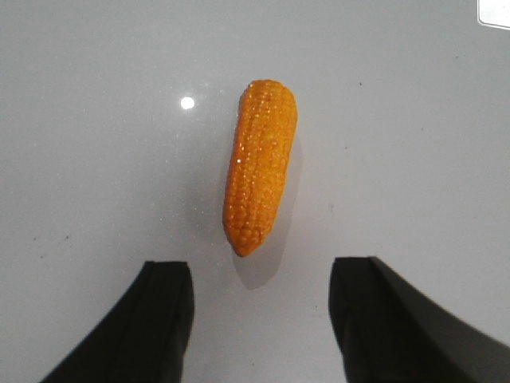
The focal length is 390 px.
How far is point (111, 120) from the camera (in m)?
0.33
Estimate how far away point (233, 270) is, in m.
0.29
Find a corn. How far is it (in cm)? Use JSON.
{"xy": [268, 112], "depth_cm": 28.6}
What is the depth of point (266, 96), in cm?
29.1
